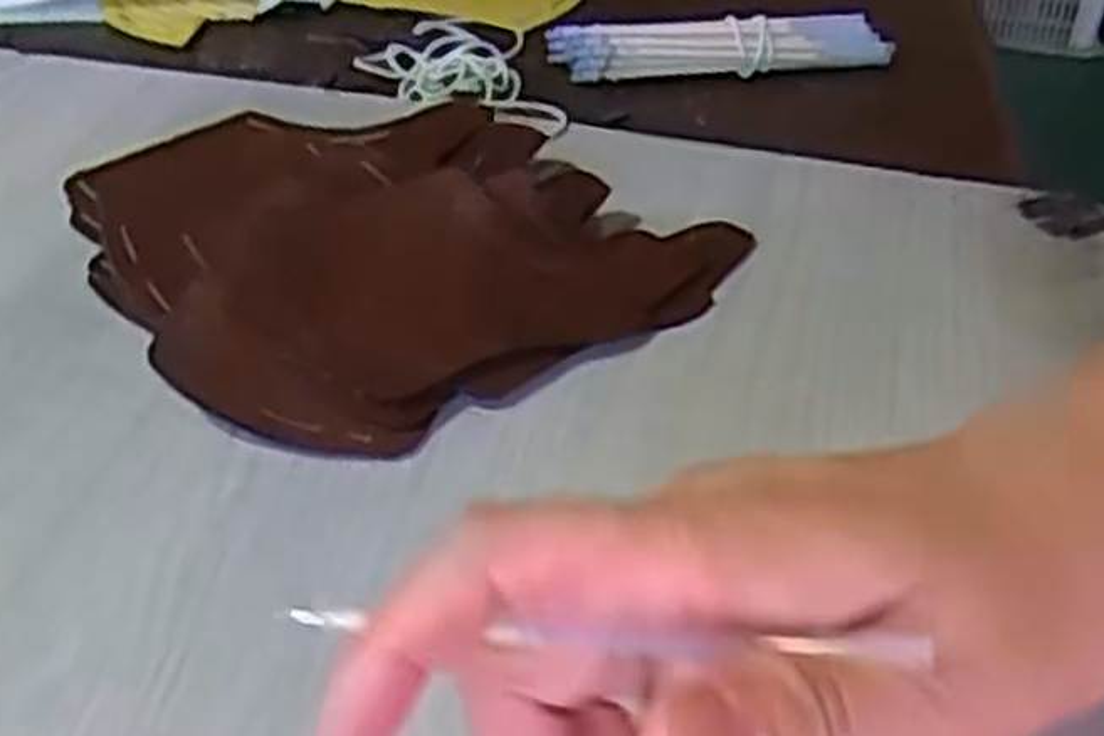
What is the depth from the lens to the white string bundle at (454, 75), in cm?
54.9
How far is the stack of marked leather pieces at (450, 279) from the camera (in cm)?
42.9
